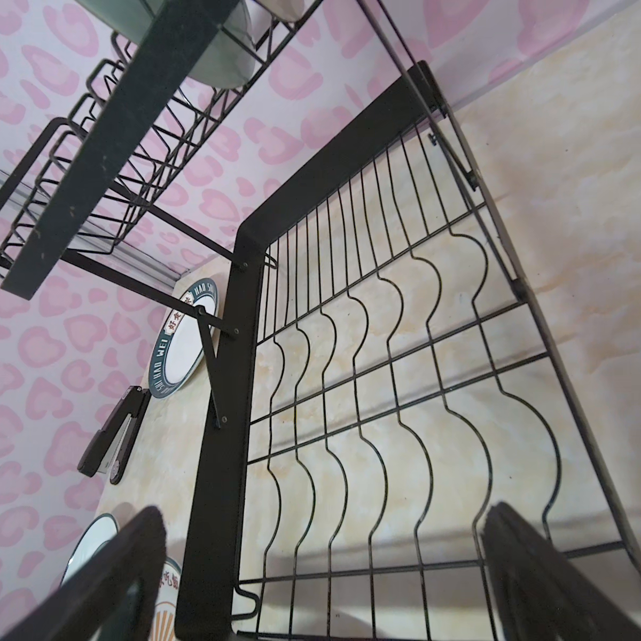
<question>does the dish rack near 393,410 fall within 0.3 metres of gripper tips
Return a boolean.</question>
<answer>true</answer>
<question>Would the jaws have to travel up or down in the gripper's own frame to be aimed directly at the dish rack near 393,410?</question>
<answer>down</answer>
